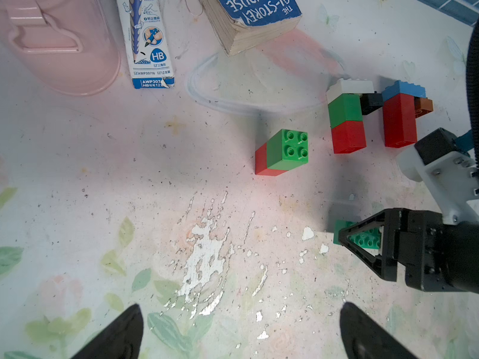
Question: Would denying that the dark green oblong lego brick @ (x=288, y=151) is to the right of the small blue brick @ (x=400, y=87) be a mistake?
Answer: no

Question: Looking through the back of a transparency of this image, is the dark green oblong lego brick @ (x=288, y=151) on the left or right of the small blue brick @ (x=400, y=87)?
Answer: right

